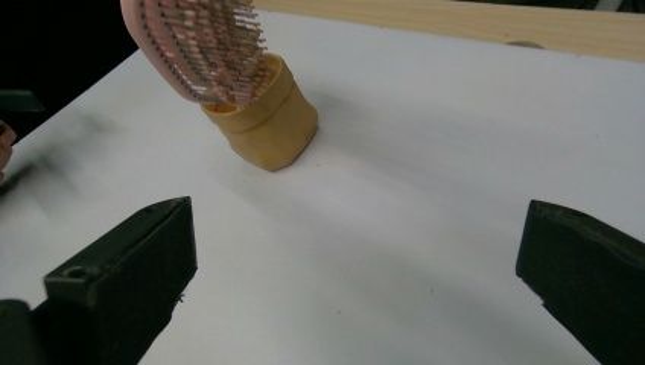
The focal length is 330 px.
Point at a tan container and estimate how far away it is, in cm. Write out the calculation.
Location: (270, 128)
Opposite edges: (232, 145), (300, 92)
Apparent size = sqrt((300 - 232)^2 + (145 - 92)^2) = 86 px
Actual size ≈ 7.3 cm
Distance from the camera = focal length * actual size / apparent size = 330 * 7.3 / 86 = 28.0 cm
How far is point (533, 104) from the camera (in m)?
0.266
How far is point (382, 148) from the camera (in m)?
0.285
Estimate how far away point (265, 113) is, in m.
0.256
